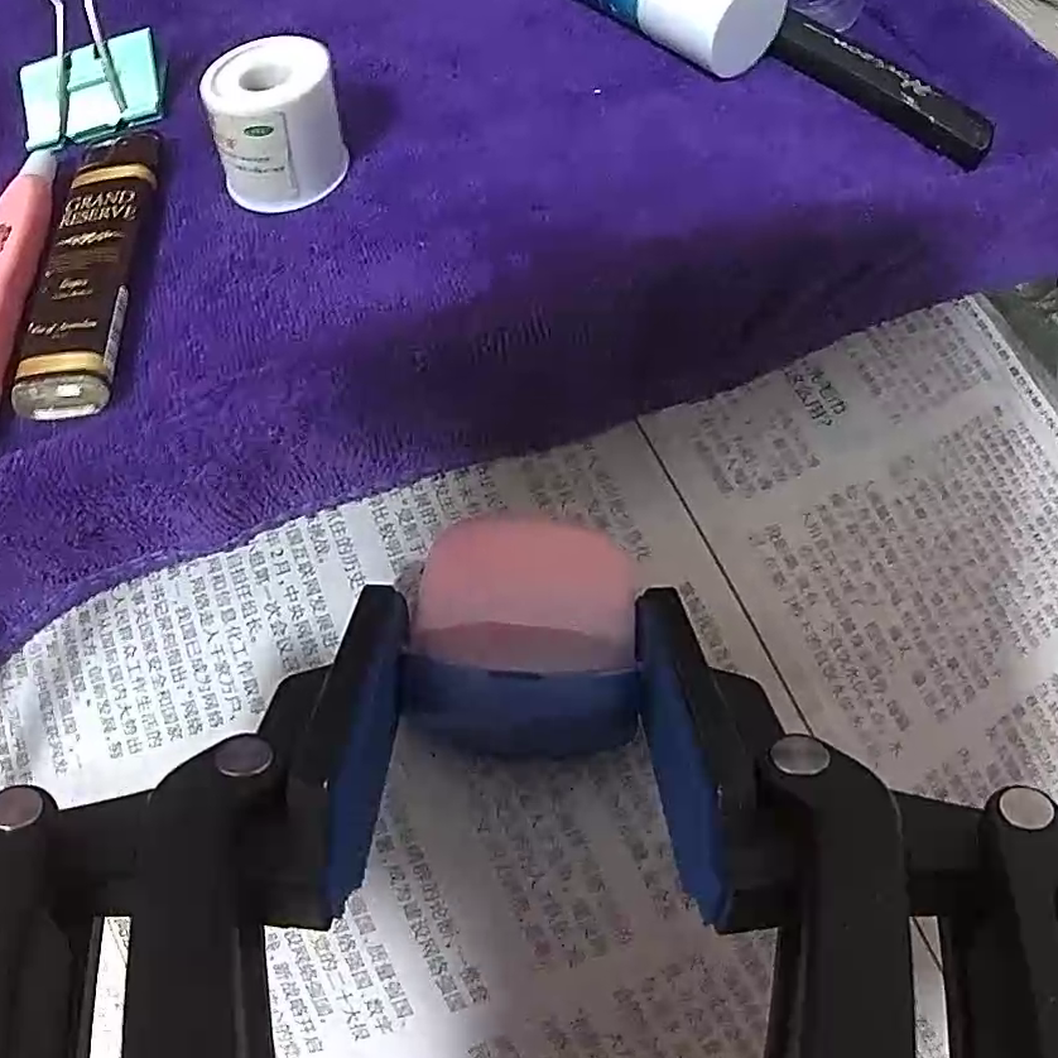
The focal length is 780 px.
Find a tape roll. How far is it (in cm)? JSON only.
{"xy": [267, 96], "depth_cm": 14.6}
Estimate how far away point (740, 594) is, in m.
0.130
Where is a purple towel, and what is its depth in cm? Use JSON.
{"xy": [568, 232], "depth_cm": 16.6}
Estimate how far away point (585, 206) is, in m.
0.171
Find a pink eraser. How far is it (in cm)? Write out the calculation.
Location: (513, 592)
Opposite edges: (418, 587), (634, 601)
Apparent size = sqrt((634 - 418)^2 + (601 - 587)^2) = 216 px
True size: about 3.2 cm
Distance = focal length * true size / apparent size = 780 * 3.2 / 216 = 11.6 cm
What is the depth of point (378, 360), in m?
0.109
